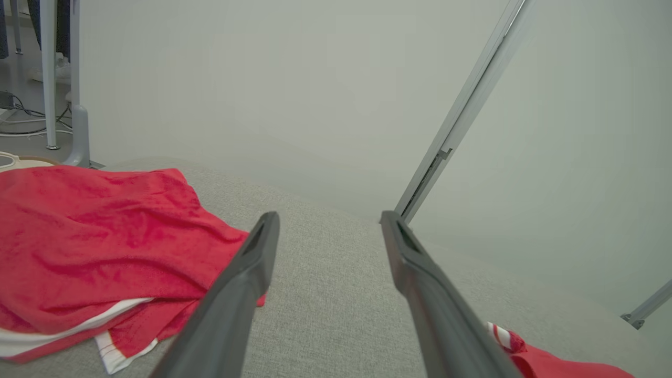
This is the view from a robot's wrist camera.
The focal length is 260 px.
**Question:** Estimate depth: the surface at 210,220.
**Answer:** 22.8 centimetres

**Question:** Distance from camera: which is greater, the surface at 235,315 or the surface at 297,159?
**Answer:** the surface at 297,159

**Question:** How far is the surface at 193,41 from where the picture was taken?
**Answer:** 61.3 centimetres

**Question:** depth check: the surface at 122,190 vs the surface at 608,329, which is farther
**Answer:** the surface at 608,329

**Question:** Give an estimate of the distance between the surface at 297,159 and the surface at 193,41.
**Answer:** 38.3 centimetres

**Question:** What's the depth to the surface at 261,35?
**Answer:** 60.4 centimetres

